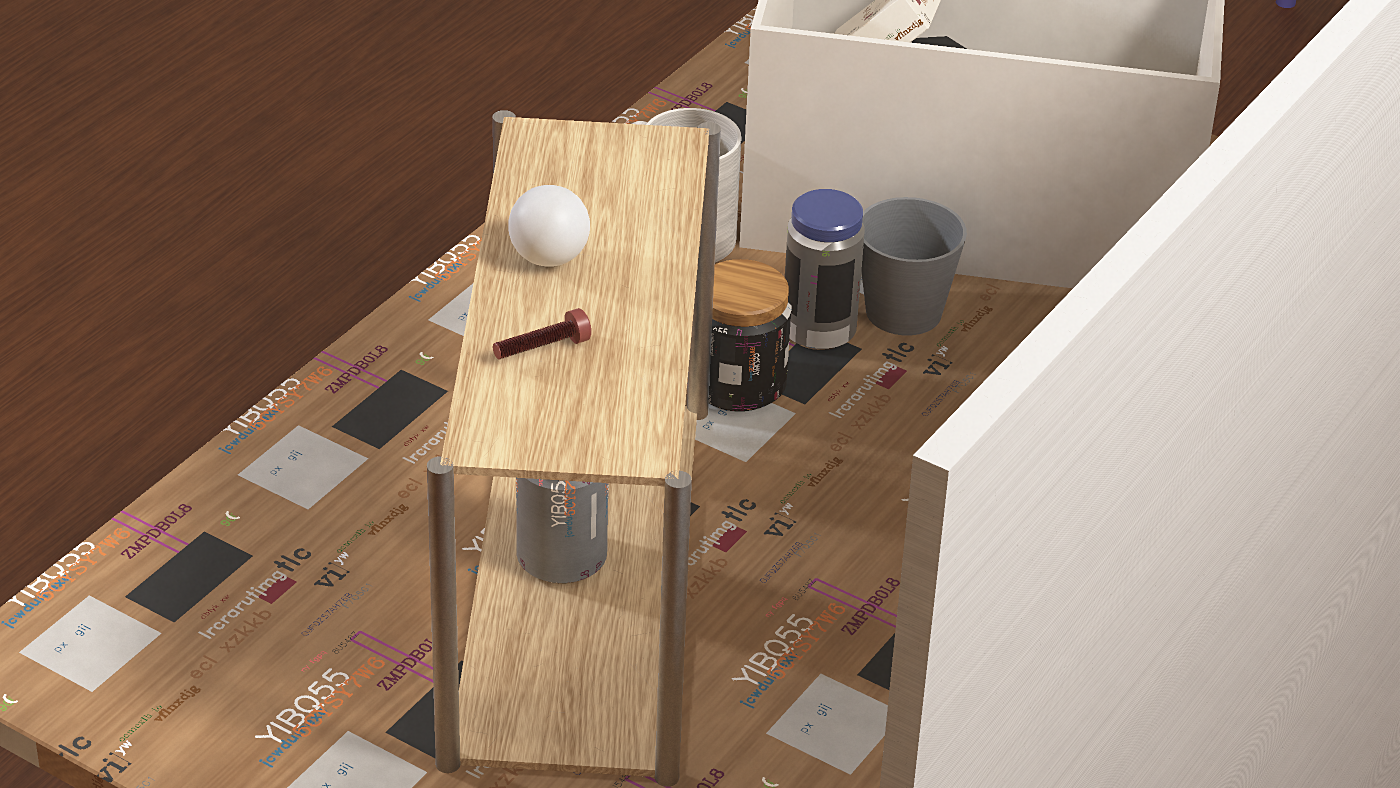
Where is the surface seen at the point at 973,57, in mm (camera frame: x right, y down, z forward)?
(221, -272, 2458)

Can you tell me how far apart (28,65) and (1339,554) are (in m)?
2.32

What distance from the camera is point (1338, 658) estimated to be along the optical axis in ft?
7.91

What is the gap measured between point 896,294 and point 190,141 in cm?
167.7

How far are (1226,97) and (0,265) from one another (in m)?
1.63

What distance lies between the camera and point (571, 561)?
2.25 meters

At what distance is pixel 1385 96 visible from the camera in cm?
189.8

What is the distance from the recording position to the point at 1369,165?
6.323ft

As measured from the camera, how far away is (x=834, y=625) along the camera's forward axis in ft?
7.38

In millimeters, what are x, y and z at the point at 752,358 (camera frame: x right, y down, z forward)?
(41, -28, 2400)

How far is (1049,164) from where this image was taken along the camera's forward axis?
2.51 meters

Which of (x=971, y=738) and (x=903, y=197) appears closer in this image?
(x=971, y=738)

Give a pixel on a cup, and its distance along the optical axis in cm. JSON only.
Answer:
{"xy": [909, 262], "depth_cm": 246.2}

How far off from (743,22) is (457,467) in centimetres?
104.2

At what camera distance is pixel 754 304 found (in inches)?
93.85

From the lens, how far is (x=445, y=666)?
205.5cm

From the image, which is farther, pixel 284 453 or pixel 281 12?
pixel 281 12

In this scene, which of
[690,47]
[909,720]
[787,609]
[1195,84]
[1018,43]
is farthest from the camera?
[690,47]
